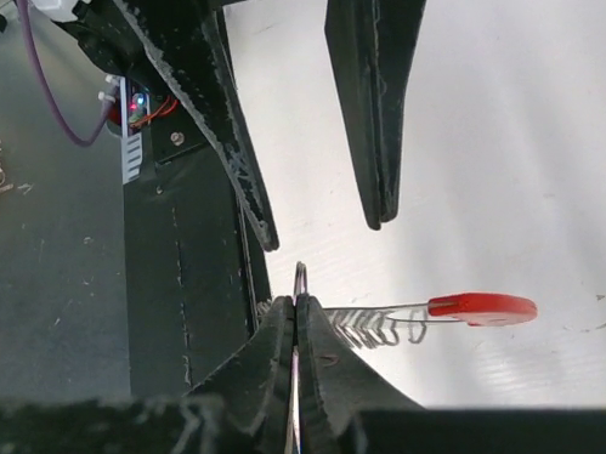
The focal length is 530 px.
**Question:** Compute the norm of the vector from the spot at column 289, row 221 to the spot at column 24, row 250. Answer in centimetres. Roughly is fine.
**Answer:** 34

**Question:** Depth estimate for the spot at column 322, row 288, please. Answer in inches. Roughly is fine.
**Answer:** 17

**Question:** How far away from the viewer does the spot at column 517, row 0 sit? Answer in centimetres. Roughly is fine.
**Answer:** 43

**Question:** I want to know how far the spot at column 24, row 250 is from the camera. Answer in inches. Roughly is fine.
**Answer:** 23

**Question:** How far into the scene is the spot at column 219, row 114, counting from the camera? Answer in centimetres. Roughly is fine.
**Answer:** 13

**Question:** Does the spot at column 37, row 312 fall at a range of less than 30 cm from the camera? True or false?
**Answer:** false

